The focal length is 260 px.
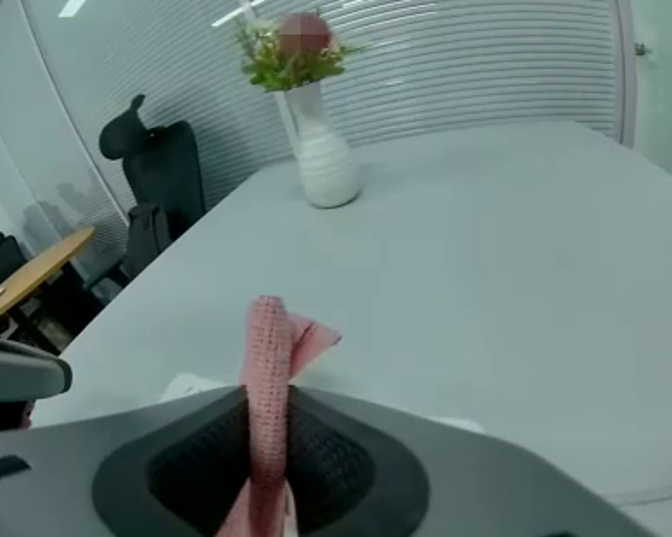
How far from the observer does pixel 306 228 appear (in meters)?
0.415

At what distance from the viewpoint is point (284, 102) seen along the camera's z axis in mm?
729

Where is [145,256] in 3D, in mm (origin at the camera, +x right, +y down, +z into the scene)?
(-687, -42, 789)

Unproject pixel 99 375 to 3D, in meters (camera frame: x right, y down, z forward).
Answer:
(-0.287, 0.142, 0.229)

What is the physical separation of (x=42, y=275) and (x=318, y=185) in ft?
4.329

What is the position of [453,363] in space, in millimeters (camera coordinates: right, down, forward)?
(90, 71, 192)

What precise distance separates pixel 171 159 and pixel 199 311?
0.741 meters

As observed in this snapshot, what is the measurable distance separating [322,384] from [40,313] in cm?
361.3

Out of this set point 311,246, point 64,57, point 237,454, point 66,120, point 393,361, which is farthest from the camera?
point 66,120

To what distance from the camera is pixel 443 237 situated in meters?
0.317

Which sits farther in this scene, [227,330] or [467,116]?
[467,116]

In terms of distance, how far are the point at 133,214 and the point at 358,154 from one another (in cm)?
85.4

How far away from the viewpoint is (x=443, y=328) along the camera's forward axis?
219mm

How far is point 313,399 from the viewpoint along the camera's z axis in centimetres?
9.2

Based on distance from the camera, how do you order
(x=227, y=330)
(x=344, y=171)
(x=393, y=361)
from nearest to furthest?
(x=393, y=361) → (x=227, y=330) → (x=344, y=171)

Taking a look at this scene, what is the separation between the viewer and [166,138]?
2.363ft

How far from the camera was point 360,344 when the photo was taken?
223mm

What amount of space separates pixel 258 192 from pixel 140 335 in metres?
0.471

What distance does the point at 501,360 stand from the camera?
0.184 m

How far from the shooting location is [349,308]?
25.9cm

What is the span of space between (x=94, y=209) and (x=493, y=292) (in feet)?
6.225

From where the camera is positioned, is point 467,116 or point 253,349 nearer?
point 253,349

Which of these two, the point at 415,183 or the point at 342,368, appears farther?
the point at 415,183
